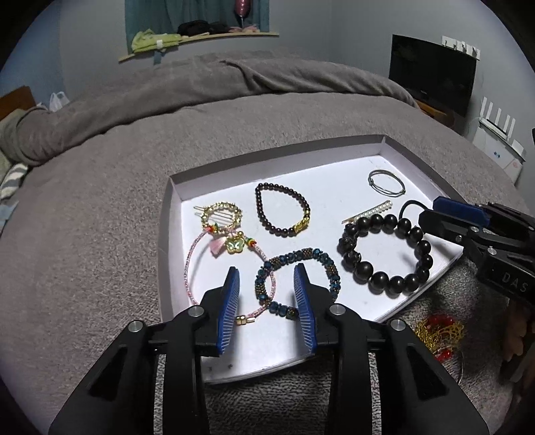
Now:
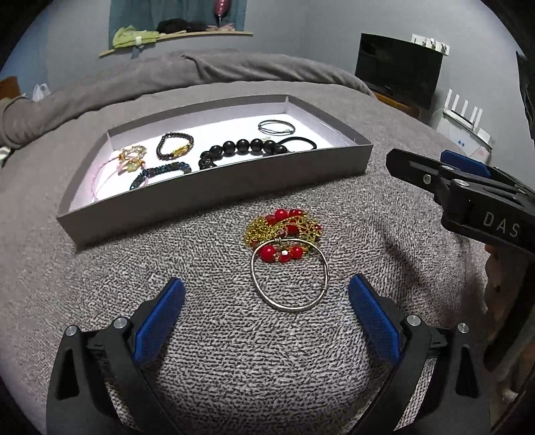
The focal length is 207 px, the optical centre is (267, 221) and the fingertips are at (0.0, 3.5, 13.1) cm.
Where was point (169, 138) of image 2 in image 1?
[264, 191]
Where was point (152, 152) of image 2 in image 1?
[250, 215]
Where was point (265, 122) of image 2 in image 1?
[374, 175]
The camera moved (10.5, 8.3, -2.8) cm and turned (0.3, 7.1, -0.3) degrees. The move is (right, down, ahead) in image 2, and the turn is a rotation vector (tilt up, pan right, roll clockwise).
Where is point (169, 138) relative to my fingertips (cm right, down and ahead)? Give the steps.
In image 1: (264, 191)
Lens distortion: too large to triangulate
Estimated depth ≈ 24.3 cm
Right of the camera ≈ -13.4 cm
Down from the camera ≈ -11.3 cm
Offset = (right, down, depth) - fingertips = (-13.4, -11.3, 24.3) - (0.0, 3.5, 13.1) = (-13.4, -14.8, 11.2) cm
Between the fingers? no
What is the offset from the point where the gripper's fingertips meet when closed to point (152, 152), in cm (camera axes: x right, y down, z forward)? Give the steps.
In image 1: (250, 215)
Lens distortion: too large to triangulate
Estimated depth ≈ 21.9 cm
Right of the camera ≈ -14.4 cm
Down from the camera ≈ -8.6 cm
Offset = (right, down, depth) - fingertips = (-14.4, -8.6, 21.9) - (0.0, 3.5, 13.1) = (-14.4, -12.1, 8.8) cm
Between the fingers? no
